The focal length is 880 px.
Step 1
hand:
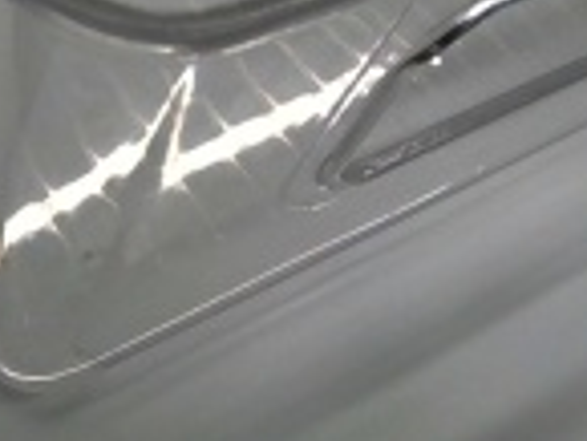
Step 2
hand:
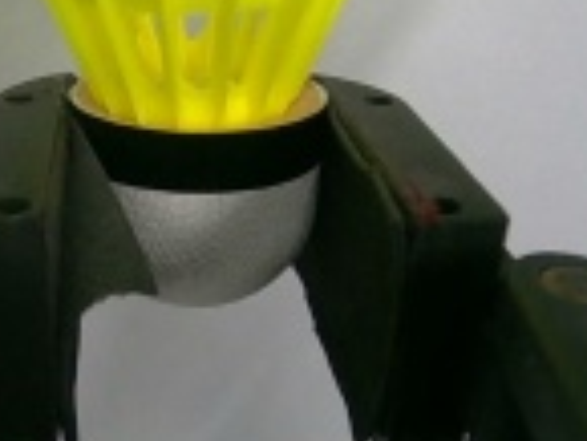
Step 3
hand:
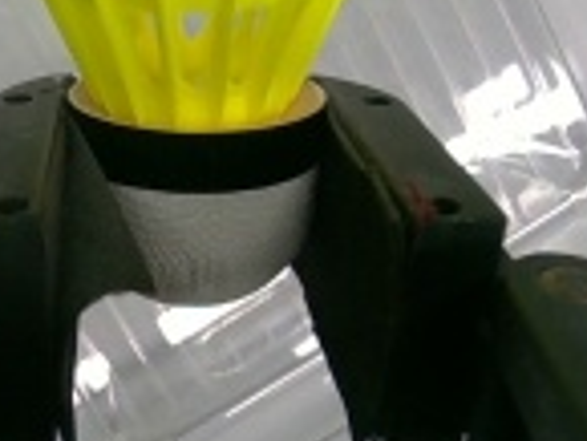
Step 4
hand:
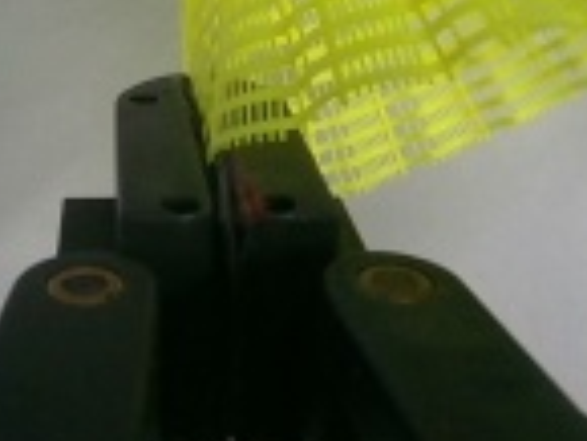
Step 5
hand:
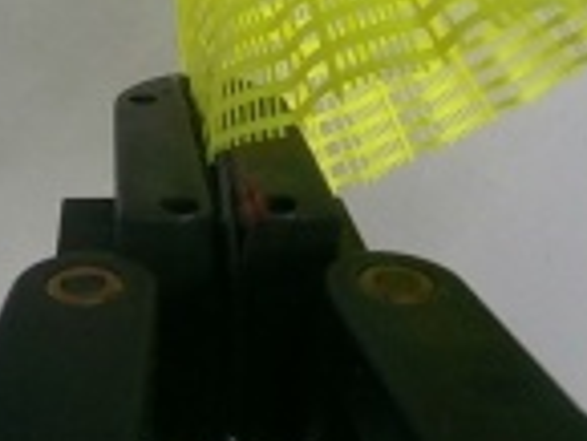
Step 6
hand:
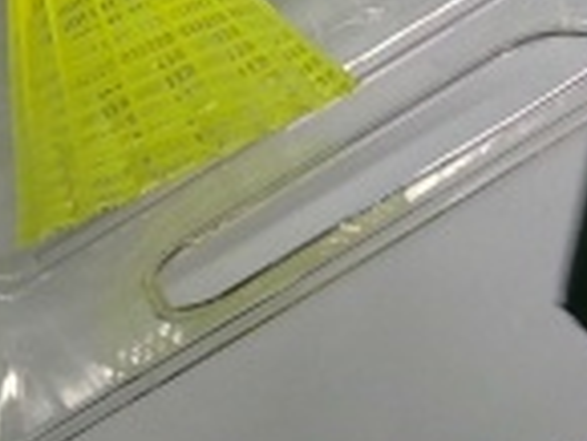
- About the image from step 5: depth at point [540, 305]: 0.20 metres
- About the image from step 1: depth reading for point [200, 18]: 0.15 metres
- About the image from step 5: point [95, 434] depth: 0.06 metres
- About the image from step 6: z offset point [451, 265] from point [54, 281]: 0.03 metres
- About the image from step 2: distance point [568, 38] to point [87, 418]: 0.11 metres
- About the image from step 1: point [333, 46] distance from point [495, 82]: 0.03 metres
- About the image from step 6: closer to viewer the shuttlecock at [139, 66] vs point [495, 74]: the shuttlecock at [139, 66]
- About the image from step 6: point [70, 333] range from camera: 0.20 metres
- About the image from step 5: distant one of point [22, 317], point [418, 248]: point [418, 248]
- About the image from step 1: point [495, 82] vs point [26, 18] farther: point [495, 82]
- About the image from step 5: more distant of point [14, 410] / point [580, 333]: point [580, 333]
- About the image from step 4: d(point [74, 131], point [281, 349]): 0.07 metres
